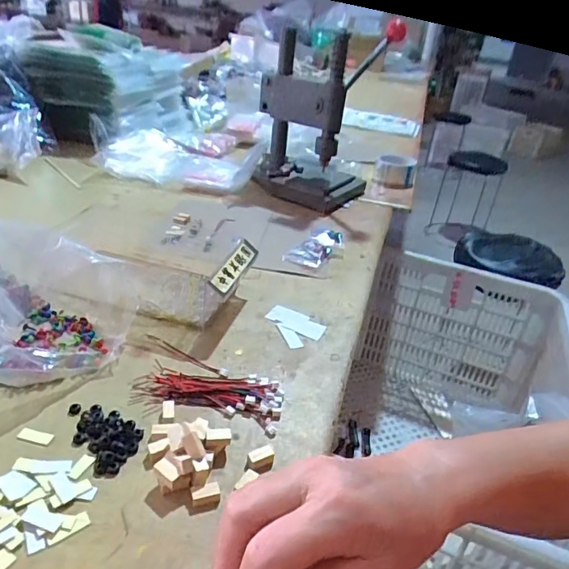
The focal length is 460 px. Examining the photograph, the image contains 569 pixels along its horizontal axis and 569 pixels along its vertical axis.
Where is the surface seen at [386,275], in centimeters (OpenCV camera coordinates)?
(22.9, -2.1, 103.7)

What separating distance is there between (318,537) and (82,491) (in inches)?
8.66

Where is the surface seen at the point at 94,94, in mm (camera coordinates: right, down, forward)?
(-426, -426, 1037)

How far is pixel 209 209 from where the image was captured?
32.48 inches

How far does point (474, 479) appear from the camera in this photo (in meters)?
0.27

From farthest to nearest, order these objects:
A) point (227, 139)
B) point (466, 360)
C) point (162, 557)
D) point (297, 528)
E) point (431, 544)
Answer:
point (227, 139) → point (466, 360) → point (162, 557) → point (431, 544) → point (297, 528)

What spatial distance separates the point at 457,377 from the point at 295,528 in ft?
3.13

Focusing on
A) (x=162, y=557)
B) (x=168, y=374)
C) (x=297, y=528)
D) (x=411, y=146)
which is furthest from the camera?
(x=411, y=146)

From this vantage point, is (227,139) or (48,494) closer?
(48,494)

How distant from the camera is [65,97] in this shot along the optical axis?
3.541 feet

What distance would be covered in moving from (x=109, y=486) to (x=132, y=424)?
6.2cm

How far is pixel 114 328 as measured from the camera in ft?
1.68

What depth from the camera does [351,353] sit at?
524 mm

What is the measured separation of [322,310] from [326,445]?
0.710 ft

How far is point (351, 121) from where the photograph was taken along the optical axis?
1684 mm

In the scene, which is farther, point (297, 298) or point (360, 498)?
point (297, 298)

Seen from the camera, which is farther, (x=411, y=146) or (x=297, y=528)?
(x=411, y=146)

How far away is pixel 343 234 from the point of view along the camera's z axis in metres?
0.79

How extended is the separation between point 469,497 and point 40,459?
1.036ft

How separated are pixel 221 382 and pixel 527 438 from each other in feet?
0.87

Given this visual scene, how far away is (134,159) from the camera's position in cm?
94.9

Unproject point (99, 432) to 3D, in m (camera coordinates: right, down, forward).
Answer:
(-0.155, 0.124, 0.386)

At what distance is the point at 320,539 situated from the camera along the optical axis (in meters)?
0.21
